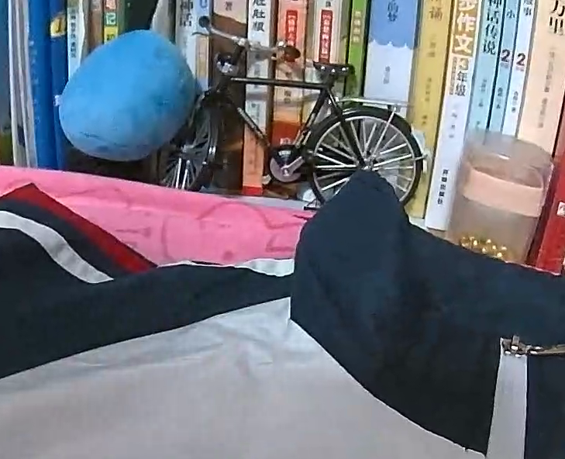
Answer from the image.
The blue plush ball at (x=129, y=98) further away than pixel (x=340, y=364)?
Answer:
Yes
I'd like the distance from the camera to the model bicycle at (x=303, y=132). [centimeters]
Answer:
32.9
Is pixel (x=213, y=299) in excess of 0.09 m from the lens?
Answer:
Yes
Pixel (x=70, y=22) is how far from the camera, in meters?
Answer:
0.313
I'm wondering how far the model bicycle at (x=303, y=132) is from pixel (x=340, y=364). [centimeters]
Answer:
17.0
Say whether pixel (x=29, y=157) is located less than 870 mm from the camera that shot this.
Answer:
Yes
